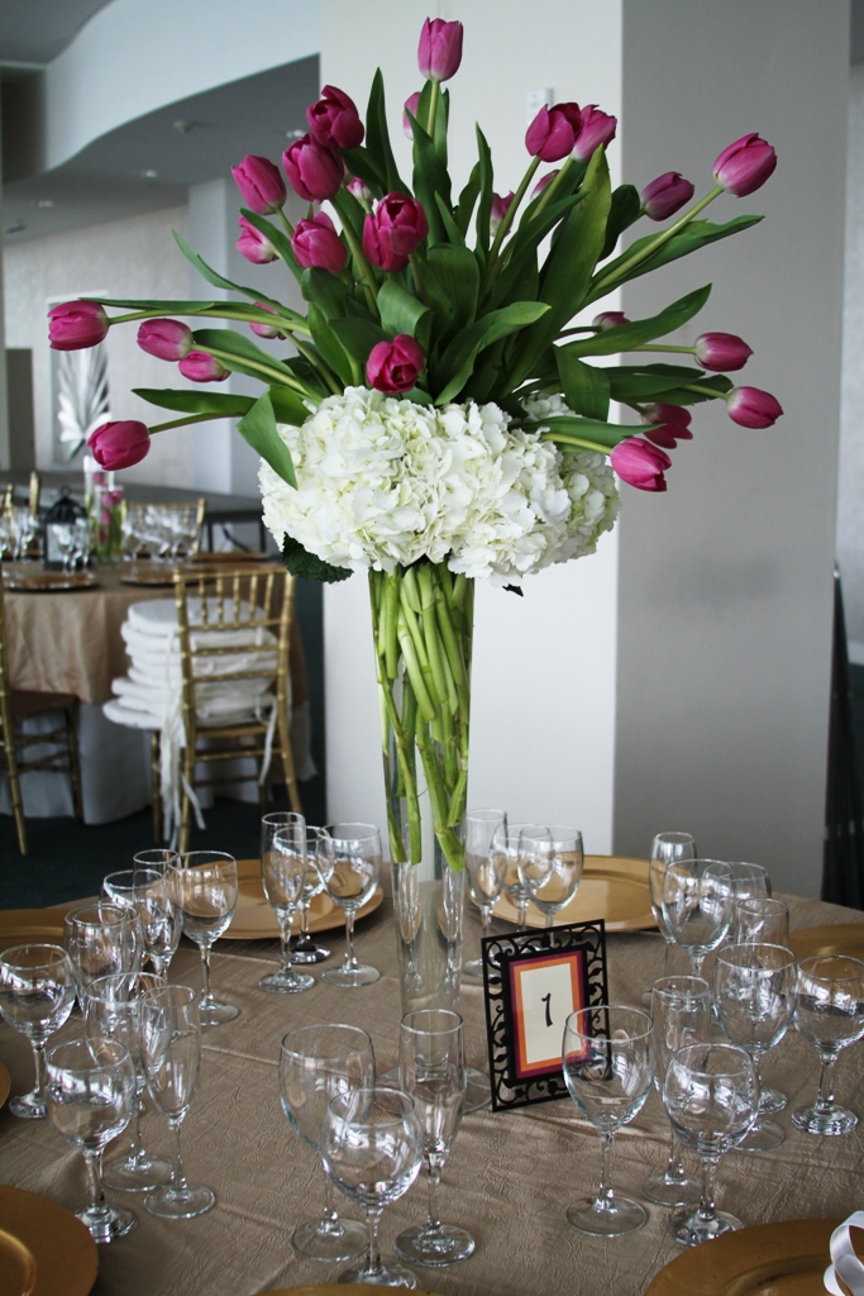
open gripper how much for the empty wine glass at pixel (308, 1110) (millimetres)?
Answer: 76 mm
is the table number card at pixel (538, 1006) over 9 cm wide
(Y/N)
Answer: Y
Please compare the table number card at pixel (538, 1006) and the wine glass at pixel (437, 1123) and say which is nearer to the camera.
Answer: The wine glass
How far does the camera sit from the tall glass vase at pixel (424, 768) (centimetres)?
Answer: 190.6 cm
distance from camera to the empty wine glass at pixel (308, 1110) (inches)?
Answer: 65.4 in
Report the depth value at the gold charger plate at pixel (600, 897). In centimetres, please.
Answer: 247.4 cm
